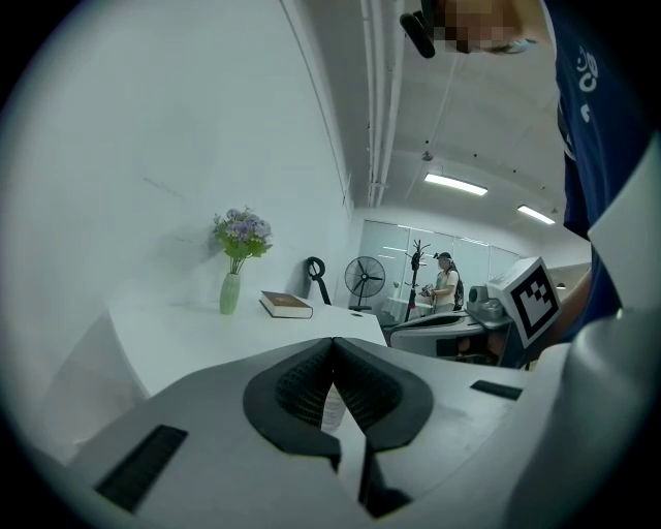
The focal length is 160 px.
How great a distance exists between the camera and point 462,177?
271.8cm

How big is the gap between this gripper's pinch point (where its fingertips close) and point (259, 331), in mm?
373

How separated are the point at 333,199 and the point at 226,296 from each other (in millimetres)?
1681

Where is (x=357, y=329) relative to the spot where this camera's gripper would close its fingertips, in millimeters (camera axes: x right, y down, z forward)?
(95, 212, 487)

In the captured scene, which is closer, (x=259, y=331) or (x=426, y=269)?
(x=259, y=331)

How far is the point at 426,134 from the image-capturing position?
2216mm

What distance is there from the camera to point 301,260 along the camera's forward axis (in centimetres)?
123.7

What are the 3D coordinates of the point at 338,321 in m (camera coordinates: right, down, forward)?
(0.025, 0.253, 0.651)

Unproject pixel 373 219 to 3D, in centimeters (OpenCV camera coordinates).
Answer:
(99.6, -107.3, 365.0)

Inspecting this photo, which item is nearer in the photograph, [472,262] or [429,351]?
[429,351]

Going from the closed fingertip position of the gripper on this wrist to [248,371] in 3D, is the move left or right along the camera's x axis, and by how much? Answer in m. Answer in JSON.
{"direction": "left", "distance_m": 0.046}

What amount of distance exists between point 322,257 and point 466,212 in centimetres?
413.6

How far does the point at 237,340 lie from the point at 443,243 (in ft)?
13.865

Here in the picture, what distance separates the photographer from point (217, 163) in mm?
385

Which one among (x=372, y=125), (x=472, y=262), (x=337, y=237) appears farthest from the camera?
(x=472, y=262)

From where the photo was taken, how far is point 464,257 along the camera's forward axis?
3.149 metres

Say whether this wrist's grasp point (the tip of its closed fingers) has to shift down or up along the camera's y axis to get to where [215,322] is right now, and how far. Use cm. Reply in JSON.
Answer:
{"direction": "down", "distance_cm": 10.6}

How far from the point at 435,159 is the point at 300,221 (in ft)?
11.219

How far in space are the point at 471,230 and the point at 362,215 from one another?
2931 millimetres

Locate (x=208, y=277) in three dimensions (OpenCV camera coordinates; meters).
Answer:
(-0.429, 0.048, 0.454)

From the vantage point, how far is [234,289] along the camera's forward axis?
1.406 feet

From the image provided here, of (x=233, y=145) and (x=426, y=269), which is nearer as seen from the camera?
(x=233, y=145)

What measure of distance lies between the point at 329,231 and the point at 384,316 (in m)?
2.332

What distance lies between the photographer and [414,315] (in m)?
2.359

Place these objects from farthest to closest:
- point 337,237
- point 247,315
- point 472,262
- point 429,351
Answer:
point 472,262 > point 337,237 > point 247,315 > point 429,351

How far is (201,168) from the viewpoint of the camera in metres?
0.341

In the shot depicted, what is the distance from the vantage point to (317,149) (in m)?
1.087
